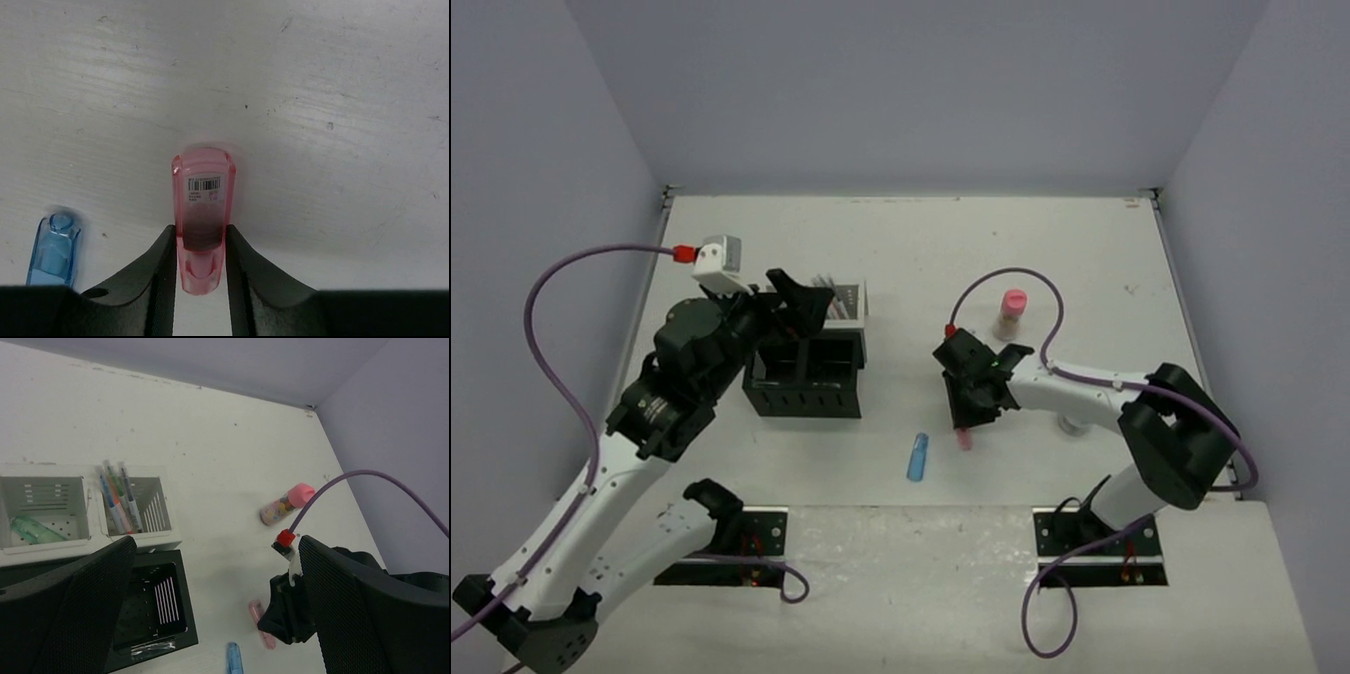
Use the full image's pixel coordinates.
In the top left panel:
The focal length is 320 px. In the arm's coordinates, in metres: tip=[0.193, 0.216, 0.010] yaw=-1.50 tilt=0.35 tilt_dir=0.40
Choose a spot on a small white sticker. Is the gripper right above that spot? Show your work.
Small white sticker: at (204, 186)
Spot straight below the gripper: (202, 223)
Gap right in the picture ≈ 0.002 m
Gap up in the picture ≈ 0.026 m
Picture right, in the arm's axes = (cos(yaw), sin(yaw)) = (cos(-1.50), sin(-1.50)) = (0.071, -0.997)
Picture up, in the arm's axes = (-sin(yaw), cos(yaw)) = (0.997, 0.071)
Move = gap right * picture right + gap up * picture up = 0.002 * (0.071, -0.997) + 0.026 * (0.997, 0.071) = (0.026, 0.000) m
New position = tip + move = (0.193, 0.216) + (0.026, 0.000) = (0.219, 0.216) m
Length of the move = sqrt(0.026^2 + 0.000^2) = 0.026 m
Lined up (within 0.02 m)? 0.026 >= 0.02, so no
